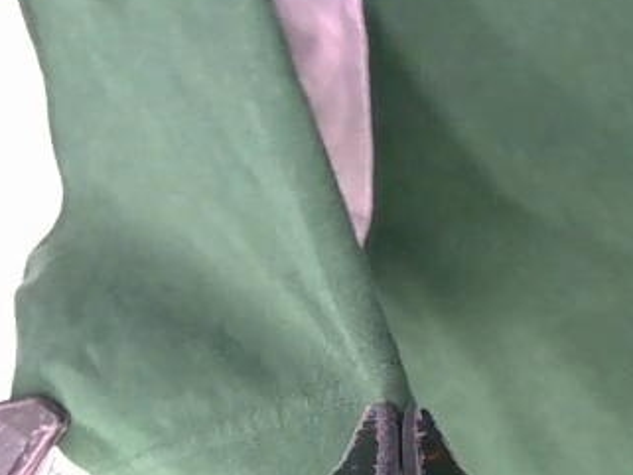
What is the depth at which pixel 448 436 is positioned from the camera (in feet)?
0.770

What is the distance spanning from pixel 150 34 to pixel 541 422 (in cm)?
17.0

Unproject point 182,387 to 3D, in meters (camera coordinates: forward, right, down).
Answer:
(0.240, -0.041, 0.046)

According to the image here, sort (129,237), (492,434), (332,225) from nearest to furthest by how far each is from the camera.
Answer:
(332,225), (492,434), (129,237)

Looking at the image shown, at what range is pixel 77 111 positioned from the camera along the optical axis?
30.6 centimetres

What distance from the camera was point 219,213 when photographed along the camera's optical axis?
24.4 cm

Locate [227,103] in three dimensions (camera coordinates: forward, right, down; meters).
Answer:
(0.234, -0.025, -0.038)

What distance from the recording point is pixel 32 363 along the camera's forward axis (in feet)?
0.889

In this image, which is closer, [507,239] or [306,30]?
[507,239]

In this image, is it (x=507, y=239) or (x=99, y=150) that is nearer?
(x=507, y=239)

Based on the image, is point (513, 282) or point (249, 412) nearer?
point (513, 282)

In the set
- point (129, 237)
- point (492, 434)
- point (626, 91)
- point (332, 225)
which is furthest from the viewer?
point (129, 237)

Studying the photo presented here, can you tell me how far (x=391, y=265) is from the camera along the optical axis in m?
0.229

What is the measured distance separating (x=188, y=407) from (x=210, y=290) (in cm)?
3.6

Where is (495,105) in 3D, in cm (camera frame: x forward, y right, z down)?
(19.6, 4.6, -3.3)

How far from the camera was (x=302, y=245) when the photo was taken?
207 millimetres

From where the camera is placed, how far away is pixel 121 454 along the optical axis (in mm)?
250

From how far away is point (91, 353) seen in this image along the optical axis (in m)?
0.260

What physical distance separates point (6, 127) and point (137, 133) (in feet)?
0.391

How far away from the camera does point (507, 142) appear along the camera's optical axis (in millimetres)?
196

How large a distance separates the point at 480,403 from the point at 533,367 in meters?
0.024

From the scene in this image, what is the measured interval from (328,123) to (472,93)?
0.153ft
